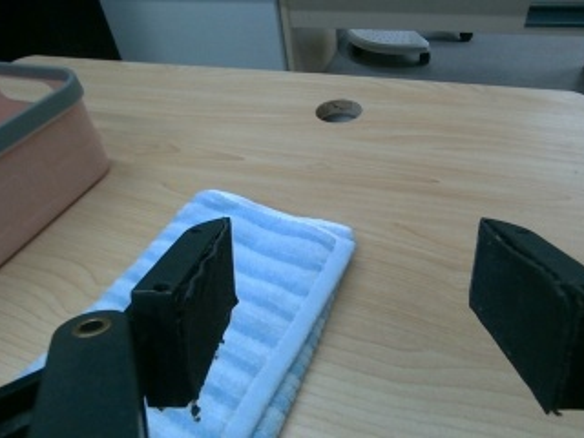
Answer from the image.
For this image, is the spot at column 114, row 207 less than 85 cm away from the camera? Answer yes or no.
Yes
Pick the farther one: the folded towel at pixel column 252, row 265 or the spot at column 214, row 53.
The spot at column 214, row 53
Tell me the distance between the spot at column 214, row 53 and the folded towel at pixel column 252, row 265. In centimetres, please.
About 147.2 cm
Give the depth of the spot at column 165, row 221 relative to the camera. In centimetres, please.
About 32.3 cm
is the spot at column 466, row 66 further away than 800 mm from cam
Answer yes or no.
Yes
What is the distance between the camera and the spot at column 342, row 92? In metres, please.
About 0.449 m
